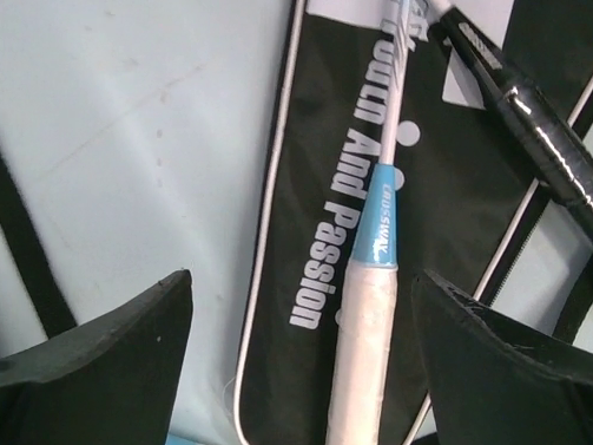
> Which of the spot at (38,332) and the spot at (139,338) is at the greater distance from the camera?
the spot at (38,332)
> camera to the spot at (183,119) distance pls
(in meters)
~0.250 meters
> Depth to the spot at (63,11), please. (in meters)
~0.244 meters
> is the spot at (532,141) closer than 0.3 meters to the camera
yes
